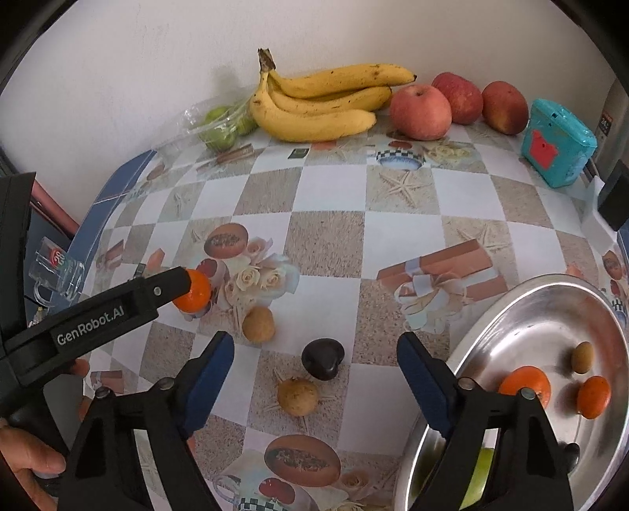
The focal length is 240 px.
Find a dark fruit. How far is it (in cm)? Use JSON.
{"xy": [323, 358], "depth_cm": 13.9}
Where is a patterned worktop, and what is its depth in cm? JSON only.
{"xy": [326, 236], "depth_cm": 19.7}
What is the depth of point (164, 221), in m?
0.268
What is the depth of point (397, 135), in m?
0.243
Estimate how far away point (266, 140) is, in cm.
29.7
